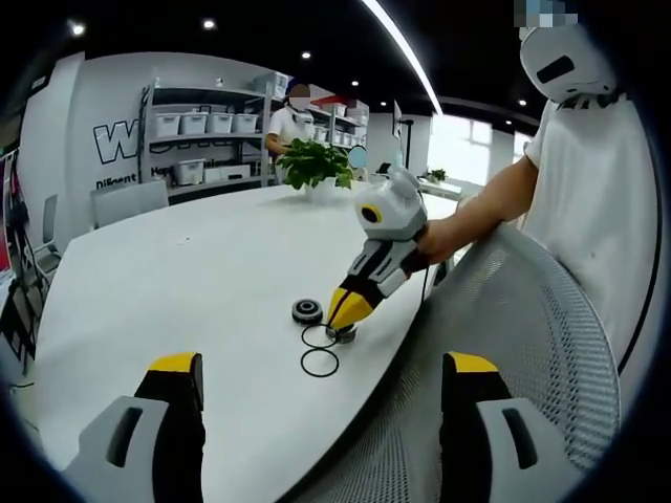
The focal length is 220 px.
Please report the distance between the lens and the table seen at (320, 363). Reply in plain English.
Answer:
Along the camera's viewing axis, the table seen at (320, 363) is 0.240 meters out.
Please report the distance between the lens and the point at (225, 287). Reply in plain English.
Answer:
Along the camera's viewing axis, the point at (225, 287) is 0.361 meters out.
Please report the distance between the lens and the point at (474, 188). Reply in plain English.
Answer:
Along the camera's viewing axis, the point at (474, 188) is 4.496 meters out.
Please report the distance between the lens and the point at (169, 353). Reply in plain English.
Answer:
Along the camera's viewing axis, the point at (169, 353) is 0.210 meters out.
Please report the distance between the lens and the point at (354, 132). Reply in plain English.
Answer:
Along the camera's viewing axis, the point at (354, 132) is 4.376 meters out.
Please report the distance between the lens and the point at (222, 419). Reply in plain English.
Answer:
Along the camera's viewing axis, the point at (222, 419) is 0.154 meters out.
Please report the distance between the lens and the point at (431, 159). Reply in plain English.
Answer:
The z-distance from the camera to the point at (431, 159) is 4.898 meters.
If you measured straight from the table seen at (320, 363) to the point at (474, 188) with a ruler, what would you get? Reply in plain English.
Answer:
Between the table seen at (320, 363) and the point at (474, 188), the distance is 5.836 meters.
